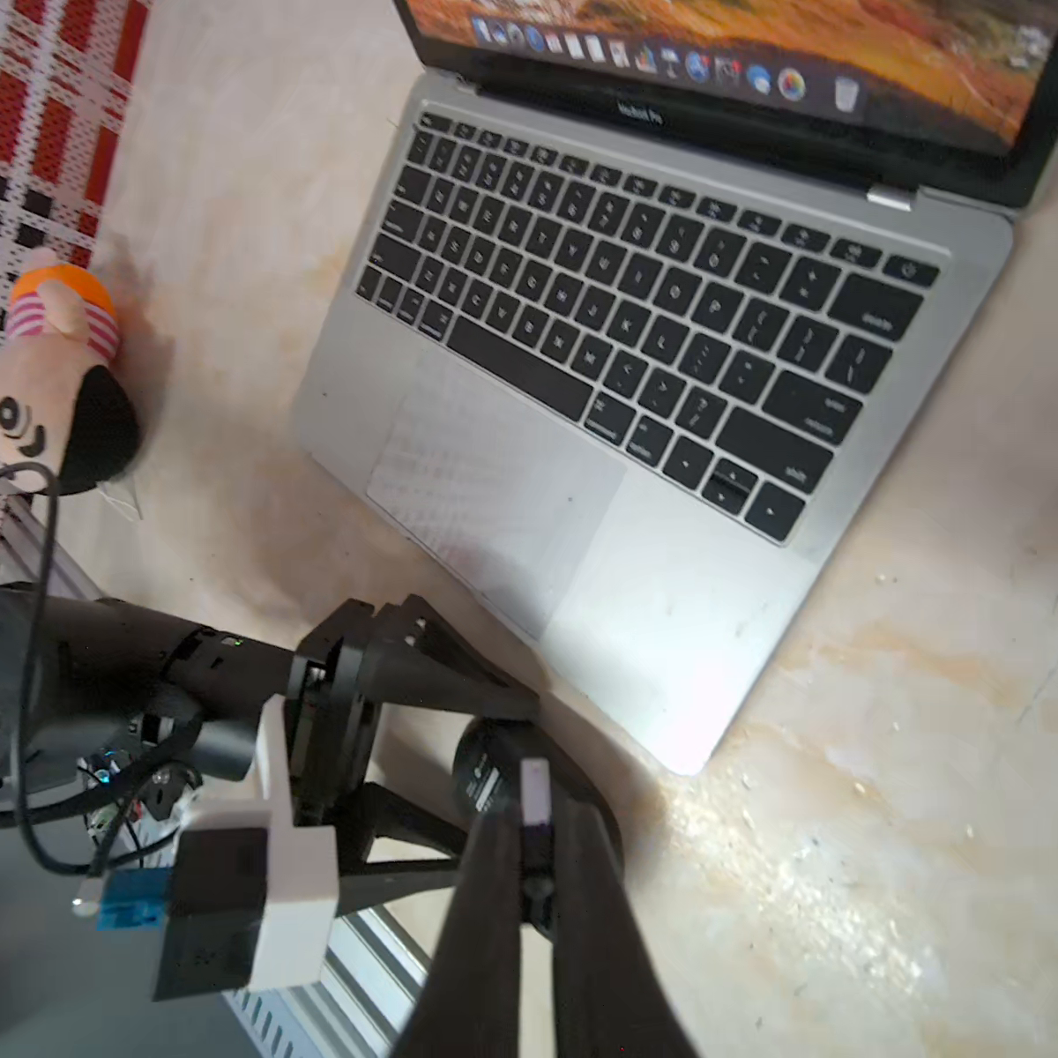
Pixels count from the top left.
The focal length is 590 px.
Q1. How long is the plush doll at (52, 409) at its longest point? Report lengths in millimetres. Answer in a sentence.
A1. Lengthwise, the plush doll at (52, 409) comes in at around 146 millimeters.

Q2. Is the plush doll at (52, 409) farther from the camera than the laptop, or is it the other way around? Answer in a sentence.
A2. Given the plush doll at (52, 409) and the laptop, the farther one from the lens is the plush doll.

